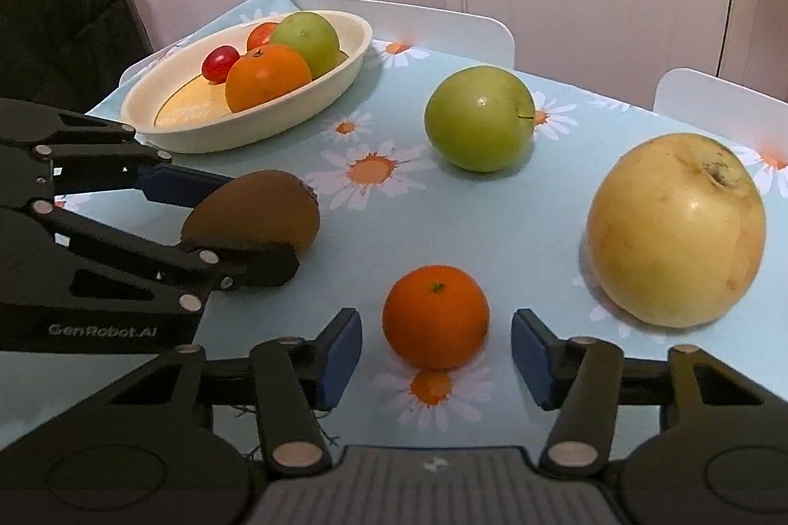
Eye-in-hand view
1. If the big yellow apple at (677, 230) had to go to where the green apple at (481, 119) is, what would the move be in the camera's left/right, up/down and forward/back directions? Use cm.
5 to the left, then 5 up, then 8 forward
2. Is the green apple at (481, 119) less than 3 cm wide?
no
